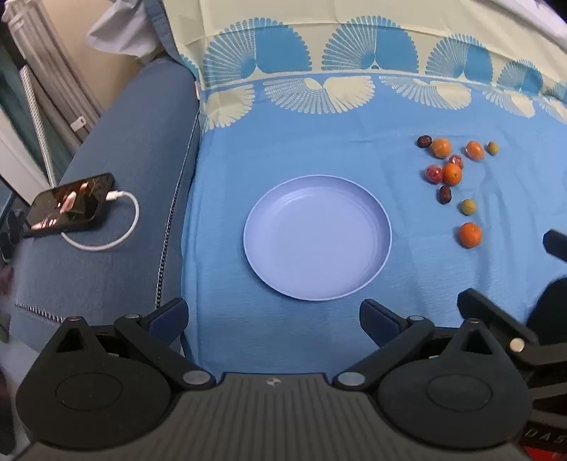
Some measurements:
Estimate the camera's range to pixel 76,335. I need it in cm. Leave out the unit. 7.2
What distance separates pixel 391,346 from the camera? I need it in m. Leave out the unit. 0.073
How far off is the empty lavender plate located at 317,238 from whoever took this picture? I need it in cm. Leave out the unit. 36.0
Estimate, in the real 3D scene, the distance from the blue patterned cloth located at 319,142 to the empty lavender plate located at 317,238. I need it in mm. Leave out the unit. 215
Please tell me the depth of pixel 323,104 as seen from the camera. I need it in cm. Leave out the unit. 53.4
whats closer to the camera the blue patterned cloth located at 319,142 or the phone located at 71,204 phone
